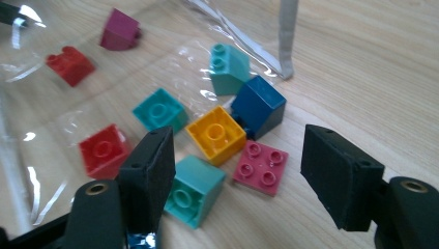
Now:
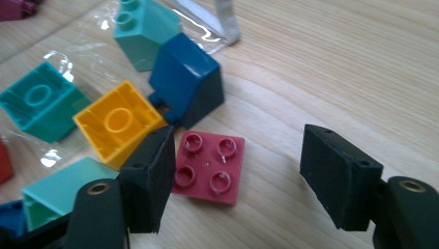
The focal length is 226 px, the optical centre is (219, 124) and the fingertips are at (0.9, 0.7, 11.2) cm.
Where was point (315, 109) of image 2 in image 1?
[349, 132]
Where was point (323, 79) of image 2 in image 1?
[356, 110]
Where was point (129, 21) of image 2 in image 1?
[222, 64]
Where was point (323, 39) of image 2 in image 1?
[357, 79]
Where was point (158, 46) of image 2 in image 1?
[241, 82]
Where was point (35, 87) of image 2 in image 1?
[155, 105]
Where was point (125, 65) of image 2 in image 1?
[208, 90]
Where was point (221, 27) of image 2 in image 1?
[280, 67]
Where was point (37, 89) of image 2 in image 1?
[157, 106]
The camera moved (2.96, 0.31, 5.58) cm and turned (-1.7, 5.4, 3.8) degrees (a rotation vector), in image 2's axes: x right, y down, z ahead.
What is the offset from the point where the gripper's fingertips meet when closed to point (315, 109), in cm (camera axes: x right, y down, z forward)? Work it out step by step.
Same point in image 1: (349, 132)
Lens distortion: small
With the camera's turn undone = (349, 132) rotated by (1.7, -5.4, -3.8) degrees = (322, 118)
Shift in y = 118 - 109 = 9 px, too small to triangulate
Estimated depth ≈ 12.3 cm
Right of the camera = (x - centre x) × depth / focal length = (315 - 219) × 12.3 / 226 = 5.2 cm
Down from the camera = (y - centre y) × depth / focal length = (109 - 124) × 12.3 / 226 = -0.8 cm
From the fingertips = (right, down, depth) - fingertips = (5.2, -0.8, 12.3) - (0.9, 0.7, 11.2) = (4.3, -1.5, 1.1) cm
Is that point where the fingertips would close? maybe
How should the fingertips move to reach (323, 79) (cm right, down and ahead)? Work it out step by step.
Same point in image 1: (356, 110)
Lens distortion: small
With the camera's turn undone = (356, 110) rotated by (1.7, -5.4, -3.8) degrees = (327, 96)
Shift in y = 96 - 79 = 17 px
Pixels from centre = 96 - 124 = -28 px
Depth = (focal length × move down - pixels from centre × move ahead) / shift = (226 × 0.31 - (-28) × 5.58) / 17 = (70.06 - (-156.24)) / 17 = 226.3 / 17 = 13.3 cm
Right of the camera = (x - centre x) × depth / focal length = (323 - 219) × 13.3 / 226 = 6.1 cm
Down from the camera = (y - centre y) × depth / focal length = (79 - 124) × 13.3 / 226 = -2.6 cm
From the fingertips = (right, down, depth) - fingertips = (6.1, -2.6, 13.3) - (0.9, 0.7, 11.2) = (5.2, -3.3, 2.1) cm
Is that point where the fingertips would close? no
